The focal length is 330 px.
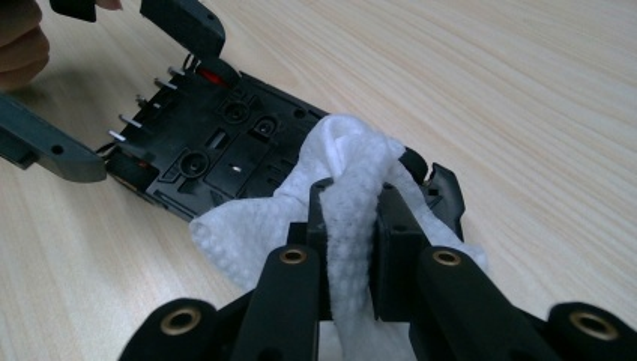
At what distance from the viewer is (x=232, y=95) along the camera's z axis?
14.7cm

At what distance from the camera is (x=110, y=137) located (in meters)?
0.180

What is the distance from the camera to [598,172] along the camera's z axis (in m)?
0.156

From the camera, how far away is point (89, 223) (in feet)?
0.496

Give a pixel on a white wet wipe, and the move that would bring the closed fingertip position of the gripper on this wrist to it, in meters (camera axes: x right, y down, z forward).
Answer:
(346, 161), offset (-0.001, -0.011, -0.025)

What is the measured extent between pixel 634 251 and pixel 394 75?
0.466 ft

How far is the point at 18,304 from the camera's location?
131 mm

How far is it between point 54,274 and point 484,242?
0.183 metres

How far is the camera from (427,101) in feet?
0.615

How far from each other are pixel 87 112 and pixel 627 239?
0.921 ft

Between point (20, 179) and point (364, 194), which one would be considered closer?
point (364, 194)

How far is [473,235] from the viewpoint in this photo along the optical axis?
14.1cm

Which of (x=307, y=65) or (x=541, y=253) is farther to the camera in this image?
(x=307, y=65)

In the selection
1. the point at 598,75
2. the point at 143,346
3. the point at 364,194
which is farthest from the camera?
the point at 598,75

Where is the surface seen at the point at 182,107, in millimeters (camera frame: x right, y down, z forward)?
(-60, -32, 145)

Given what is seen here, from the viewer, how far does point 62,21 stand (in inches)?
9.84

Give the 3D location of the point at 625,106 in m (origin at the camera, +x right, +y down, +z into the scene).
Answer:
(0.170, -0.041, 0.179)

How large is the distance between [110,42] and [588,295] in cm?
31.0
